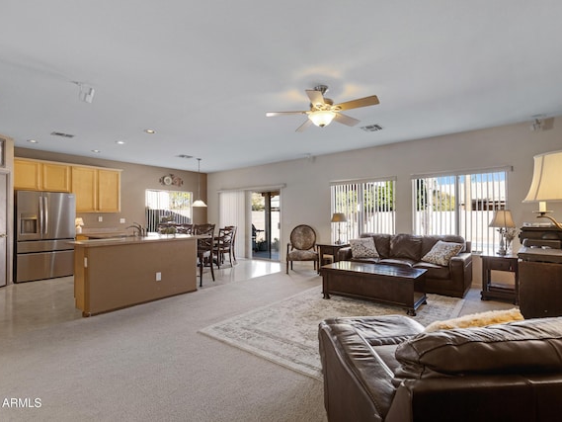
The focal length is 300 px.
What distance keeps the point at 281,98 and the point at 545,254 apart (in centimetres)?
306

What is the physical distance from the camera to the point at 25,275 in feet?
18.5

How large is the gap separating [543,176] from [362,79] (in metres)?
2.01

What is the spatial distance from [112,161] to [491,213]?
8006 mm

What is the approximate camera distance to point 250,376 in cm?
232

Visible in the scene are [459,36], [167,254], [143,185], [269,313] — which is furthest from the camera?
[143,185]

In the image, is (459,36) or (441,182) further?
(441,182)

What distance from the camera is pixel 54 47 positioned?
99.9 inches

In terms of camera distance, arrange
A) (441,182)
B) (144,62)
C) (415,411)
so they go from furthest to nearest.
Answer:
(441,182) > (144,62) > (415,411)

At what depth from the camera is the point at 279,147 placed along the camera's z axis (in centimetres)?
617

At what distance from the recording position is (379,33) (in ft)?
7.55

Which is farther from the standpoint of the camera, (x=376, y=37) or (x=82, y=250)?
(x=82, y=250)

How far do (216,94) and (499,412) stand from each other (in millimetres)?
3534

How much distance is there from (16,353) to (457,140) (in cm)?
638

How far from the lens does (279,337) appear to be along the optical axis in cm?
297

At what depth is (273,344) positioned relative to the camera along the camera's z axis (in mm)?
2822

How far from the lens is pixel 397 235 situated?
547cm

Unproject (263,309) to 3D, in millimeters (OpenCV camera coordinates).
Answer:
(-222, 1243, 3816)

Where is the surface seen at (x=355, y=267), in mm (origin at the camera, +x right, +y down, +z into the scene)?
(1043, 792, 4236)

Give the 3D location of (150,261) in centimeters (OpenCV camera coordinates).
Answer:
(-183, 71, 429)

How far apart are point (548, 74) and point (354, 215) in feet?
13.0

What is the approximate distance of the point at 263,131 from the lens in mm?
5015

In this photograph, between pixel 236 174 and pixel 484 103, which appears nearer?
pixel 484 103
